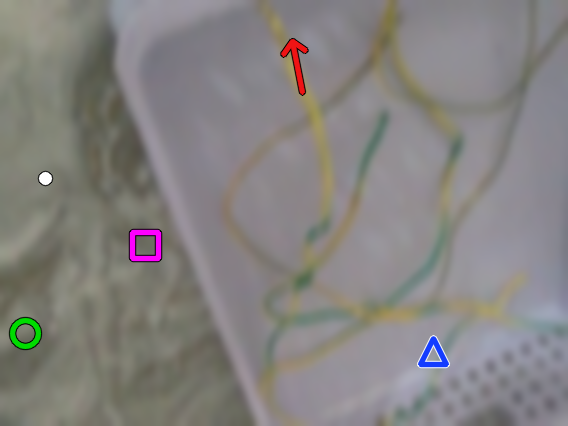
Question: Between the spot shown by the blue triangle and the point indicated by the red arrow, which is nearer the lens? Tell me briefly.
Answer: the point indicated by the red arrow

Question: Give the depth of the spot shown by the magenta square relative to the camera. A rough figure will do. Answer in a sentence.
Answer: The camera is 0.33 m from the spot shown by the magenta square.

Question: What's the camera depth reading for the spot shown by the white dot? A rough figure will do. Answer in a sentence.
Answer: The spot shown by the white dot sits about 0.29 m away.

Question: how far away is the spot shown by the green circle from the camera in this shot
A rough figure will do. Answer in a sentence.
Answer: I'd estimate 0.33 m.

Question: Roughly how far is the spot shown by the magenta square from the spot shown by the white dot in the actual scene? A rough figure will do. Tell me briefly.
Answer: Straight line: 0.06 m.

